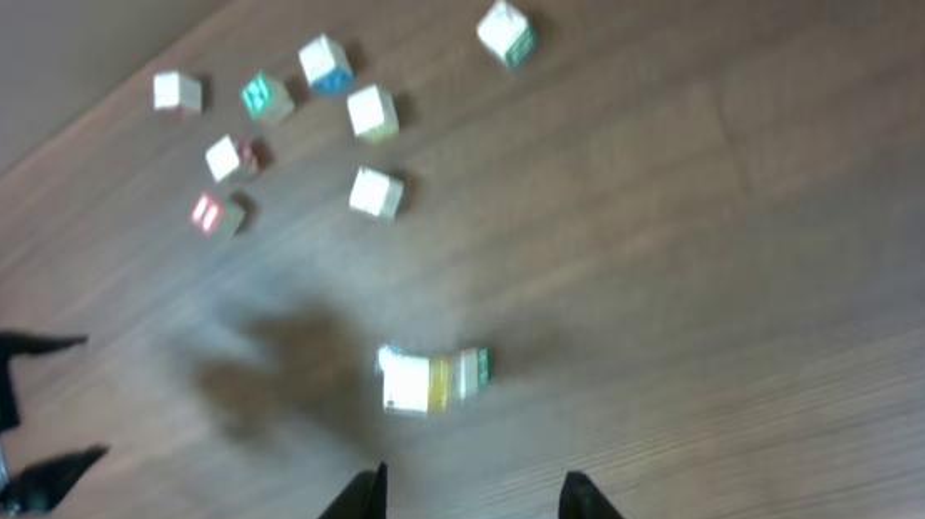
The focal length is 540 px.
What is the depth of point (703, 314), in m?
0.394
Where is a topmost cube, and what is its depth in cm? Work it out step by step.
Position in the image: (321, 55)
Edge pixels: (304, 73), (346, 57)
Span in the image = √((346 − 304)² + (73 − 57)²) = 45 px
Real span ≈ 3.9 cm
Distance from the camera = focal length × real span / span in the image = 540 × 3.9 / 45 = 46.8 cm
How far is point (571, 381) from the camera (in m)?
0.426
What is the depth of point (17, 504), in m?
0.389
